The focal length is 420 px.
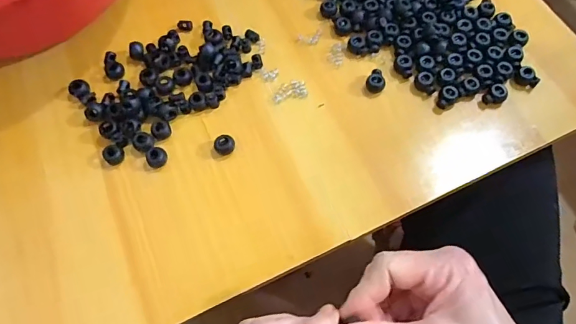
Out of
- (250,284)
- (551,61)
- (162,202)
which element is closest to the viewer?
(250,284)

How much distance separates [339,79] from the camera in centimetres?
39.6

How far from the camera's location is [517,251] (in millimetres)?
376

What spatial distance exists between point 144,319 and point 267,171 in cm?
14.9

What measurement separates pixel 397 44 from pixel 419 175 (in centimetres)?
13.3

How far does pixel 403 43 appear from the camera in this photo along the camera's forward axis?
0.395m

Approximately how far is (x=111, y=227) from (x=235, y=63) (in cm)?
18.1

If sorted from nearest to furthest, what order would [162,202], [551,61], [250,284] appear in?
[250,284] → [162,202] → [551,61]

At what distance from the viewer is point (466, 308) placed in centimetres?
22.5

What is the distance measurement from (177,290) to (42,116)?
8.48 inches

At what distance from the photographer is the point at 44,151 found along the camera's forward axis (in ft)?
1.266

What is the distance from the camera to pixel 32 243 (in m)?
0.350

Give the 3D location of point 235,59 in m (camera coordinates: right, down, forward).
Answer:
(-0.050, -0.099, 0.402)

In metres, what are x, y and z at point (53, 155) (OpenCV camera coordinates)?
(-0.210, -0.006, 0.385)

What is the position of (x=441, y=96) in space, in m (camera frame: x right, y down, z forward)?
(0.140, -0.059, 0.370)

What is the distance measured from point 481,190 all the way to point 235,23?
0.961 feet

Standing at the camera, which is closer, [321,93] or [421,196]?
[421,196]

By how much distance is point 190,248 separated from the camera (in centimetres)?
33.9

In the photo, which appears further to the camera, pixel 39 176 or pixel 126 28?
pixel 126 28

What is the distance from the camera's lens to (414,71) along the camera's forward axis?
0.388 m

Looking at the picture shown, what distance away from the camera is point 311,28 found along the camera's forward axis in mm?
422

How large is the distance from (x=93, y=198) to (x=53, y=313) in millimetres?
92

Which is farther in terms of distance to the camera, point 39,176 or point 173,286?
point 39,176
